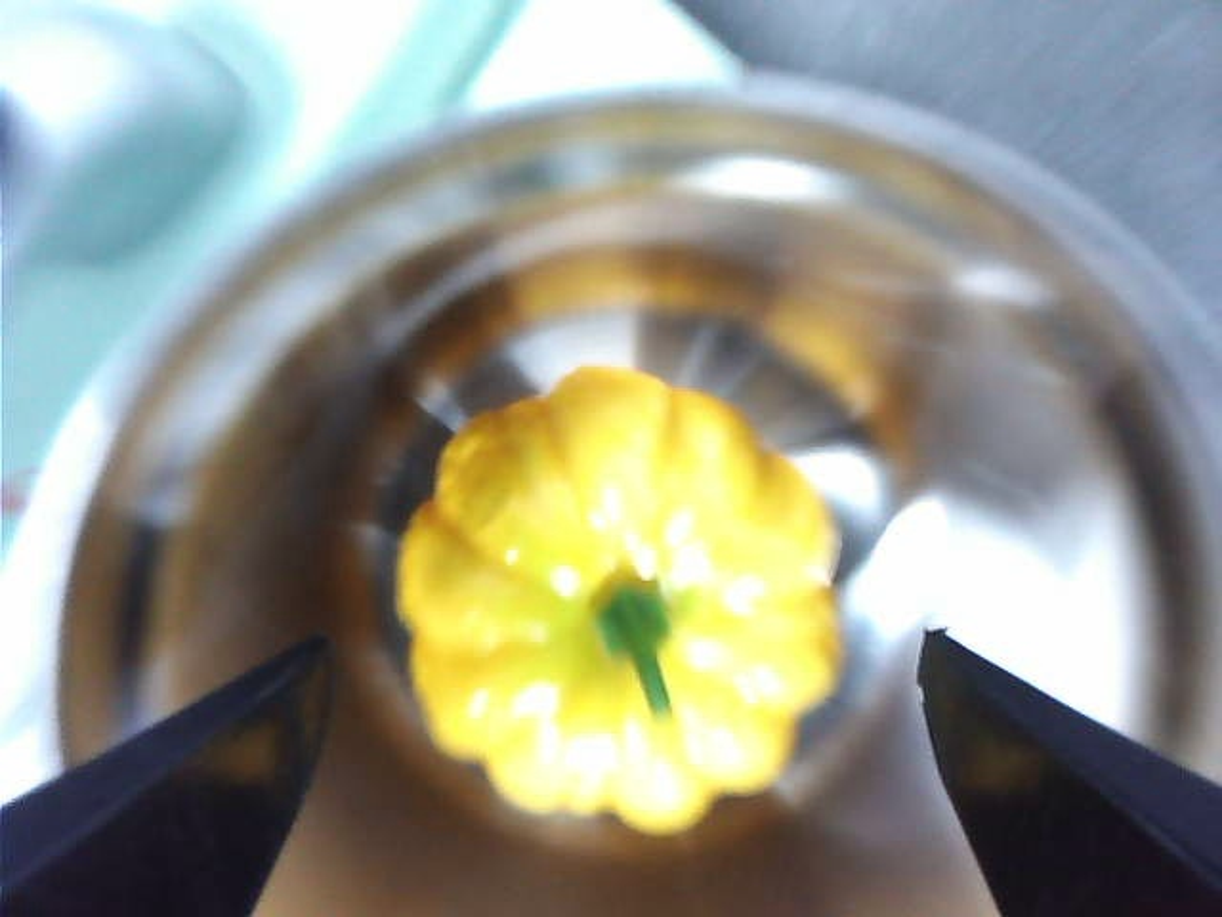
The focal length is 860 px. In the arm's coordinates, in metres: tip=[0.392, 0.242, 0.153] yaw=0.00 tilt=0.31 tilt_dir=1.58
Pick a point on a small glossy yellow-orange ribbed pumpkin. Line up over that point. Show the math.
Small glossy yellow-orange ribbed pumpkin: at (623, 587)
Spot straight below the gripper: (631, 637)
Offset right in the picture ≈ -0.002 m
Offset up in the picture ≈ 0.008 m
Picture right, in the arm's axes = (cos(yaw), sin(yaw)) = (cos(0.00), sin(0.00)) = (1.000, 0.000)
Picture up, in the arm's axes = (-sin(yaw), cos(yaw)) = (0.000, 1.000)
Move = offset right × picture right + offset up × picture up = -0.002 × (1.000, 0.000) + 0.008 × (0.000, 1.000) = (-0.002, 0.008) m
Target = tip + move = (0.392, 0.242) + (-0.002, 0.008) = (0.390, 0.250) m
Distance to move = √((-0.002)² + 0.008²) = 0.008 m
Already lined up (within 0.02 m)? 0.008 < 0.02, so yes
